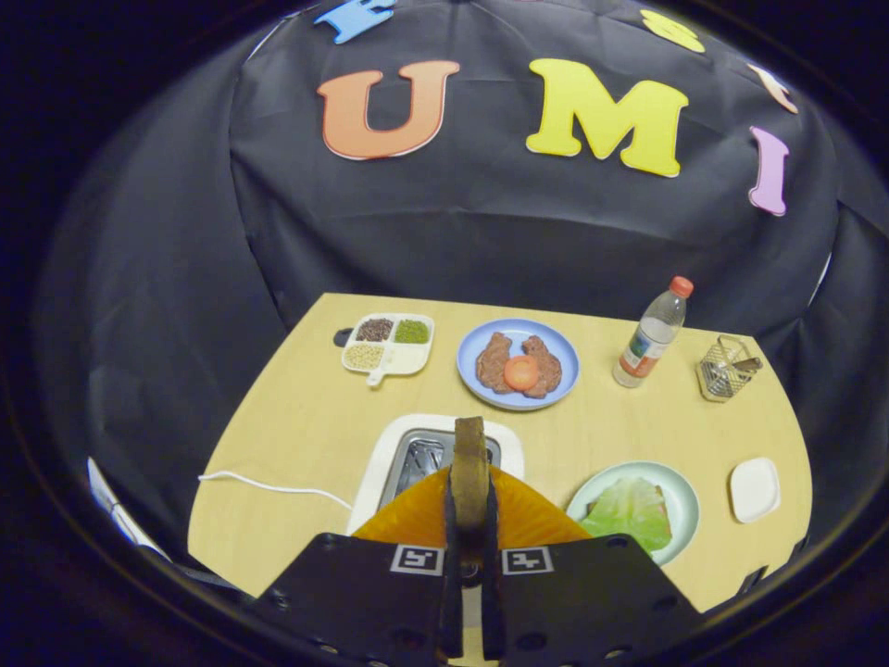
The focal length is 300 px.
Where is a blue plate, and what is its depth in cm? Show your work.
Pixel: (560, 346)
Edge pixels: (457, 364), (579, 364)
Span in pixels = 579 - 457 = 122 px
Actual span ≈ 21.0 cm
Depth = focal length · actual span / span in pixels = 300 · 21.0 / 122 = 51.6 cm
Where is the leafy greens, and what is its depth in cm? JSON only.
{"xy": [629, 512], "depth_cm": 27.2}
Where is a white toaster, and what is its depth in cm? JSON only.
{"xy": [396, 453], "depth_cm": 21.4}
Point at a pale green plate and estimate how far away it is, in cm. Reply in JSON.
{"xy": [683, 489], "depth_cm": 28.9}
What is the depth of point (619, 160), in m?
0.482
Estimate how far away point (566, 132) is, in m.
0.458
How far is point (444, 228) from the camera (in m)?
0.637
